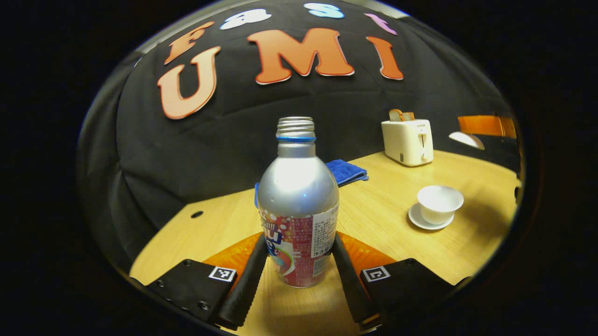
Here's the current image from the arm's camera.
<question>Tell me the depth offset from the point at (299, 219) to the point at (183, 165).</question>
<answer>Roughly 350 mm.</answer>
<question>From where the camera stands, is the point at (199, 243) or the point at (421, 142) closer?</question>
<answer>The point at (199, 243).</answer>
<question>Does the point at (184, 162) or the point at (379, 222) sit farther from the camera?</question>
<answer>The point at (184, 162).</answer>
<question>how far apart the point at (379, 222) and the point at (223, 238)</question>
<answer>Roughly 309 mm.</answer>
<question>Can you tell how far the point at (223, 238) is from the camera?</question>
<answer>Roughly 265 mm.</answer>
<question>Can you estimate how far the point at (183, 165) is from the point at (299, 219)?</question>
<answer>Roughly 555 mm.</answer>
<question>What's the 3D distance the point at (184, 162) to the point at (199, 243)?</question>
<answer>Roughly 347 mm.</answer>
